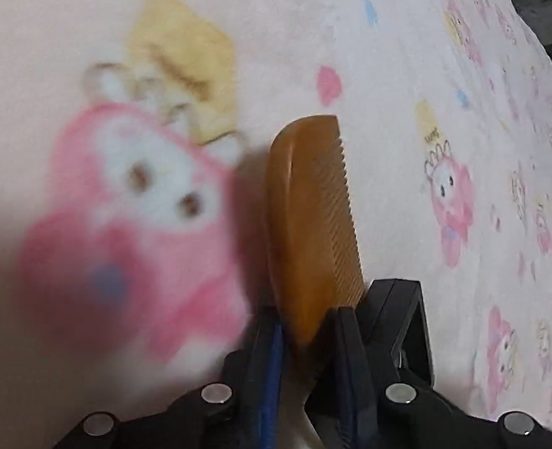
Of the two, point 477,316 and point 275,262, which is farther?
point 477,316

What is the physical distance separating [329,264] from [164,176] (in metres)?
0.054

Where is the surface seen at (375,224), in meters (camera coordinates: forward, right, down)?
(0.159, 0.042, 0.000)

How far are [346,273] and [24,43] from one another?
11.3 centimetres

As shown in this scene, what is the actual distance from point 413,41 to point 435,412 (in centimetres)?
22.8

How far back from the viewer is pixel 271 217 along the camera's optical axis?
100mm

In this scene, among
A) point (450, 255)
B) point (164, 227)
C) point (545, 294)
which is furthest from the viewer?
point (545, 294)

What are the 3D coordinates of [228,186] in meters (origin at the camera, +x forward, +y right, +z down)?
(0.107, -0.013, -0.011)

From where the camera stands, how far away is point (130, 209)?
3.38 inches

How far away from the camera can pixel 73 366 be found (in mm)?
72

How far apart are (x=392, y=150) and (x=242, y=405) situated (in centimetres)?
14.2

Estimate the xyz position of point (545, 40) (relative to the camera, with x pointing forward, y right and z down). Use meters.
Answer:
(1.393, 1.297, -0.907)

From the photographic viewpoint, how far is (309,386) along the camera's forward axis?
12.0 centimetres

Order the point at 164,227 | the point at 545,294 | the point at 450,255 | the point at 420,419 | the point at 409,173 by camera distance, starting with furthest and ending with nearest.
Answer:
the point at 545,294 → the point at 450,255 → the point at 409,173 → the point at 164,227 → the point at 420,419

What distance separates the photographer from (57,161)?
0.241 feet

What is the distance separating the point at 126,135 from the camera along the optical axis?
0.086 metres

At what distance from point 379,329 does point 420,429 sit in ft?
0.167

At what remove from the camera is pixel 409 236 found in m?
0.181

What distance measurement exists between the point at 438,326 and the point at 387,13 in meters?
0.183

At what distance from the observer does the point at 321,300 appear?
0.111 metres

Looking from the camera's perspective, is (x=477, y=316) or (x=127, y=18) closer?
(x=127, y=18)

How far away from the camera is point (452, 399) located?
0.198 metres

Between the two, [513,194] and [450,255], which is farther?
[513,194]
